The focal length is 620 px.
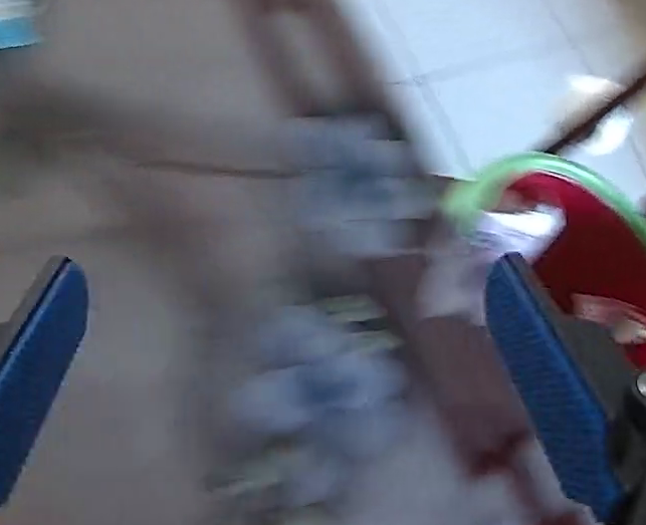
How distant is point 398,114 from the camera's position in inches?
11.26

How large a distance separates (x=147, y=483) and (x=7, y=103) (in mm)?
154

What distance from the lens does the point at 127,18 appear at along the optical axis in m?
0.246

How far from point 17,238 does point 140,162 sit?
58mm

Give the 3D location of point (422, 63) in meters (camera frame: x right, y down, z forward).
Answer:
(0.226, -0.437, 1.317)

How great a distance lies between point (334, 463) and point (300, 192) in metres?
0.112

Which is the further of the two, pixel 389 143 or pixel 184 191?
pixel 389 143

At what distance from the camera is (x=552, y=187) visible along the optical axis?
0.444 meters

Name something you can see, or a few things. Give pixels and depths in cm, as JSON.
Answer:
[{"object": "patterned tablecloth", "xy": [114, 33], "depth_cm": 24.2}]

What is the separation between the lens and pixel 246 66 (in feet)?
0.860

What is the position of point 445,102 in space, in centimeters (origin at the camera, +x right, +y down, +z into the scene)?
(27.2, -34.3, 131.0)

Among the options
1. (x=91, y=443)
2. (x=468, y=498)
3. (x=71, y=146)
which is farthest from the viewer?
(x=468, y=498)

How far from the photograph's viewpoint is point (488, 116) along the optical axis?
53.03 inches

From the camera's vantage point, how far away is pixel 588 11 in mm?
1637

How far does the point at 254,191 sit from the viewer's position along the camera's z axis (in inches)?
9.79

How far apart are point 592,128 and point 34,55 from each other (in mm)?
575

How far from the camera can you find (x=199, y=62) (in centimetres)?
25.4

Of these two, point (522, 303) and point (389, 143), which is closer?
point (522, 303)
